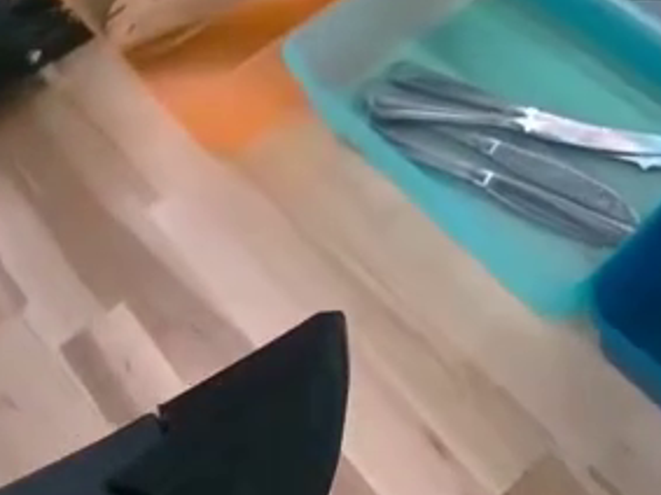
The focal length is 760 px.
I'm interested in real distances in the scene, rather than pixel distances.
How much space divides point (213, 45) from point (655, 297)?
0.38 meters

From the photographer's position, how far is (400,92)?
536 millimetres

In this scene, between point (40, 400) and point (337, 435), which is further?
point (40, 400)

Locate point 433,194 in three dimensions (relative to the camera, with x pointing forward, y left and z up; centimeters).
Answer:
(46.0, -6.3, 3.2)

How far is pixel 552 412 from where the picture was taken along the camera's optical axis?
40.9cm

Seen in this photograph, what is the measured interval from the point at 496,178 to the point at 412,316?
0.351 ft

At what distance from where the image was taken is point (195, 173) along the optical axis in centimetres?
55.0

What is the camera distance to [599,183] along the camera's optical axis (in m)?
0.47

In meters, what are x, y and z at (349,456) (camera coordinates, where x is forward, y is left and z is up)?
(0.429, -0.012, -0.114)

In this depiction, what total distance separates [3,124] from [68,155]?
6.5 cm

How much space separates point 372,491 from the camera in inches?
16.38

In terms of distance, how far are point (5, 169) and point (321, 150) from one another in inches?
8.83

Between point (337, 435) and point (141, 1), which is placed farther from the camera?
point (141, 1)

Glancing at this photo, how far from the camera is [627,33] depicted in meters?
0.47

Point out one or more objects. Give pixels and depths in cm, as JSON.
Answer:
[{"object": "orange tray", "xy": [223, 82], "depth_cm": 58.6}]

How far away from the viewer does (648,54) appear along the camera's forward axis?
0.47 m

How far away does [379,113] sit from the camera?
528mm

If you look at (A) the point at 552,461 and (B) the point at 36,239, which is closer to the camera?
(A) the point at 552,461
